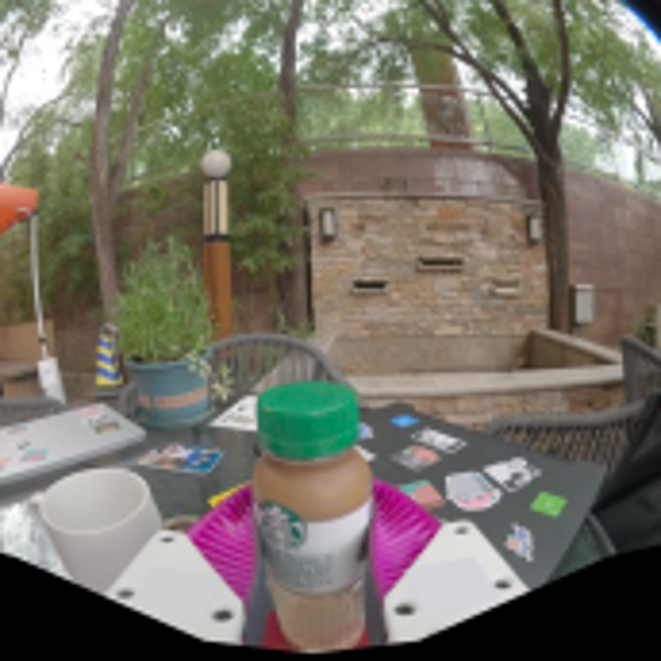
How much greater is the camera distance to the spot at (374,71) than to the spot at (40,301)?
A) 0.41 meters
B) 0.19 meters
A) 0.41 meters
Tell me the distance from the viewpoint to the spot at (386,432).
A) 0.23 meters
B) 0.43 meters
B) 0.43 meters
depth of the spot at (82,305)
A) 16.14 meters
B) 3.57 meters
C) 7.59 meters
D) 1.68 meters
B) 3.57 meters
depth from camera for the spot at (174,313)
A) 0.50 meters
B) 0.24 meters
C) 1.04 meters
A) 0.50 meters
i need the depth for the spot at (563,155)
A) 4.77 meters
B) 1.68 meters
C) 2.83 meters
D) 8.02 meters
C) 2.83 meters
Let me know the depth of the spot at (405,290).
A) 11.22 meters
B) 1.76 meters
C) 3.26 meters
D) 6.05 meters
C) 3.26 meters
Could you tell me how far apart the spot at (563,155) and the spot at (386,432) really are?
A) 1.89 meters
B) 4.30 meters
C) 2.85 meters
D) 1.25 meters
B) 4.30 meters
